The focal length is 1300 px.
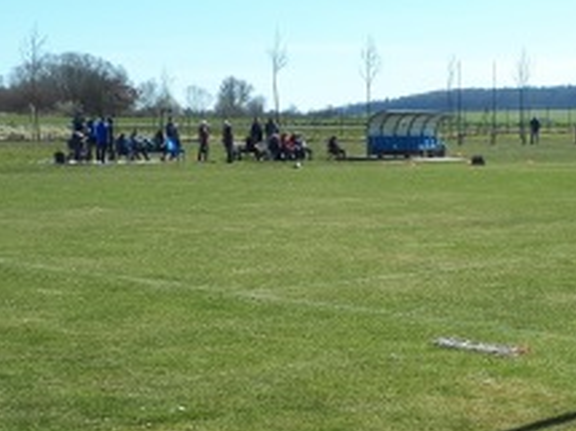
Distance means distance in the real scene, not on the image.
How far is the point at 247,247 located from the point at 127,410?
10.4 m

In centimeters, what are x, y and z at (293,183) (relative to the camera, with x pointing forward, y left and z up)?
(3677, -17, 90)

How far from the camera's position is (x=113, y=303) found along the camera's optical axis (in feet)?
44.3

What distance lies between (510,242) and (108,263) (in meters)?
6.16

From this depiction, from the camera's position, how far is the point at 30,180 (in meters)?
37.9

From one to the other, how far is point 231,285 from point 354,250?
3972 mm

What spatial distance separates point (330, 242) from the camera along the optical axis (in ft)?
64.5

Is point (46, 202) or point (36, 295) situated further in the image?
point (46, 202)

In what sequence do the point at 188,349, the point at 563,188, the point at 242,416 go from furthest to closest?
the point at 563,188 → the point at 188,349 → the point at 242,416

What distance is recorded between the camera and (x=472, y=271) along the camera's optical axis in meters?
15.9

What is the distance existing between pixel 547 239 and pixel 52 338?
33.7ft

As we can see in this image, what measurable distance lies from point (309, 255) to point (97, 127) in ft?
110

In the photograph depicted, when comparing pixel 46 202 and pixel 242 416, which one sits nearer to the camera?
pixel 242 416

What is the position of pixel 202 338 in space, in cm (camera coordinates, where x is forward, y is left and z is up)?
(1133, 74, -107)

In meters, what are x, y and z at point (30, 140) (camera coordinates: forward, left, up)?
(69.95, 13.39, 3.88)

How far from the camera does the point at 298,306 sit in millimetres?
13097

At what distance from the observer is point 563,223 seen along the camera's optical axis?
74.2 feet

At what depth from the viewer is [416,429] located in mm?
8037

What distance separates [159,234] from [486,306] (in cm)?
914

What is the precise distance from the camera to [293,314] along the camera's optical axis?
495 inches

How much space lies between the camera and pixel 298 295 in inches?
546

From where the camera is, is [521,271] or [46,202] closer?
[521,271]

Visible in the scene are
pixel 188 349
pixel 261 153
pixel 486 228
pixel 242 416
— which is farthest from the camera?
pixel 261 153
